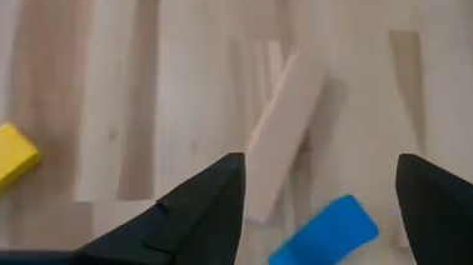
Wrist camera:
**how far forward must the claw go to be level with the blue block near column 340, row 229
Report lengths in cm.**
Approximately 11.1 cm.

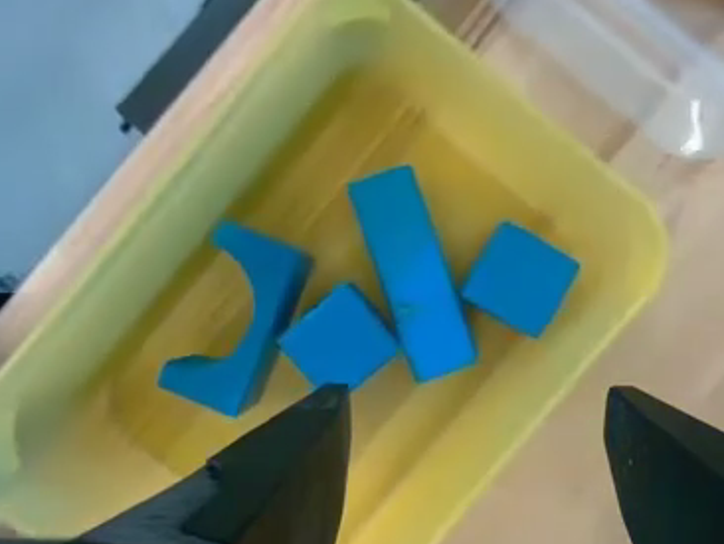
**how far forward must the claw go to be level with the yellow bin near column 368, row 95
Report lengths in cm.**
Approximately 15.5 cm.

